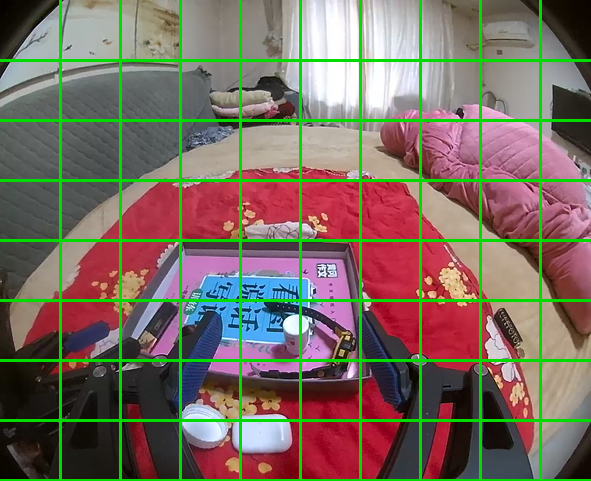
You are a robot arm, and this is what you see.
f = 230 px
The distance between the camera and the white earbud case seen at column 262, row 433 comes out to 0.168 m.
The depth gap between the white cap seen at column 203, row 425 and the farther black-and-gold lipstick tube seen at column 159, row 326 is 0.091 m.
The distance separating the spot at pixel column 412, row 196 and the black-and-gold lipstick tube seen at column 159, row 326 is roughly 0.659 m.
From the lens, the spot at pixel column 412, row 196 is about 0.569 m away.
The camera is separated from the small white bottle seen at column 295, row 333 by 0.219 m.
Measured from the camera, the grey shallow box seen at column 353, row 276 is 0.319 m away.
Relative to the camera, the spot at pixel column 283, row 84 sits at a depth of 2.134 m.
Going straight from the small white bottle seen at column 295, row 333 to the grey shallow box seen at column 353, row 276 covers 0.140 m.
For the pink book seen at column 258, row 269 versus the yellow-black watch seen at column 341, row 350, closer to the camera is the yellow-black watch.
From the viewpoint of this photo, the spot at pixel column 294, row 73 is 2.043 m away.
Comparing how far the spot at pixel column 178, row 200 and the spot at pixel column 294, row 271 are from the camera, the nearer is the spot at pixel column 294, row 271.
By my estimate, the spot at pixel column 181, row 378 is 0.065 m from the camera.
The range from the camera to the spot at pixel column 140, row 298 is 0.275 m.
